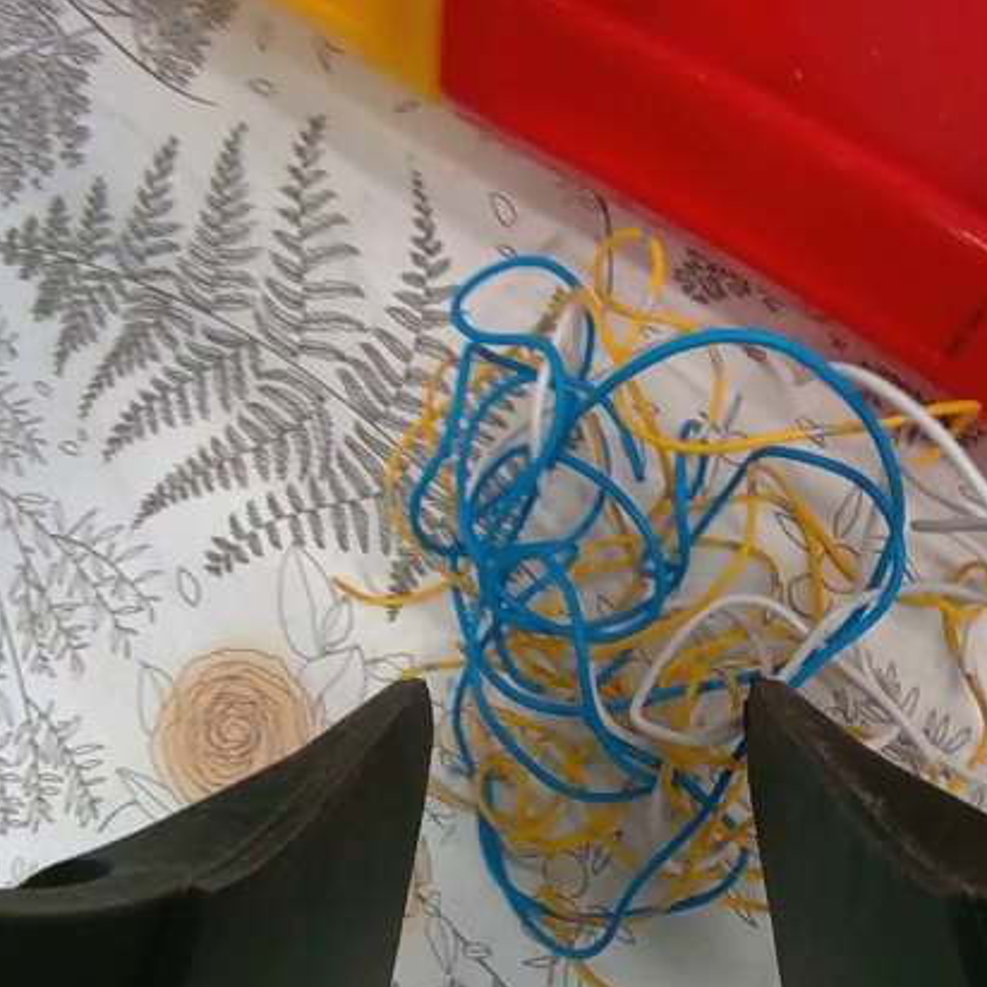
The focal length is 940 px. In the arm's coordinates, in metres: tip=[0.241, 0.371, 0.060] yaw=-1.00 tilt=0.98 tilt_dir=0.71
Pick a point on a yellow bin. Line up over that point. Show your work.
Yellow bin: at (394, 32)
Where the gripper would land: (628, 698)
Offset right in the image ≈ -0.036 m
Offset up in the image ≈ 0.121 m
Image right, in the arm's axes = (cos(yaw), sin(yaw)) = (cos(-1.00), sin(-1.00)) = (0.540, -0.841)
Image up, in the arm's axes = (-sin(yaw), cos(yaw)) = (0.841, 0.540)
Move = offset right * image right + offset up * image up = -0.036 * (0.540, -0.841) + 0.121 * (0.841, 0.540) = (0.082, 0.096) m
Goal = tip + move = (0.241, 0.371) + (0.082, 0.096) = (0.323, 0.467) m
Length of the move = sqrt(0.082^2 + 0.096^2) = 0.126 m
Lined up before the move (within 0.02 m)? 0.126 >= 0.02, so no
